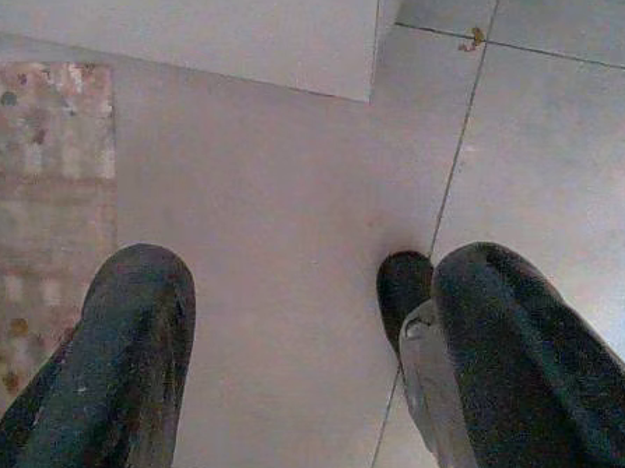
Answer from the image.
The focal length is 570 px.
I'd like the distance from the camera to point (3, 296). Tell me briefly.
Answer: 26.9 inches.
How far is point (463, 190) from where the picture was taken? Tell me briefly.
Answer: 24.4 inches from the camera.
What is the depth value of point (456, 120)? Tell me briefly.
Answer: 24.1 inches from the camera.
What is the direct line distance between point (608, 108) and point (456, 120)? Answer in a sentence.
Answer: My estimate is 5.9 inches.
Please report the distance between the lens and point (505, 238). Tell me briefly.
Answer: 24.4 inches, roughly.
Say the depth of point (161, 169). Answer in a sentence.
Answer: Its depth is about 25.4 inches.
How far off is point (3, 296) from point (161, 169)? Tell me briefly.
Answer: Just about 10.4 inches.
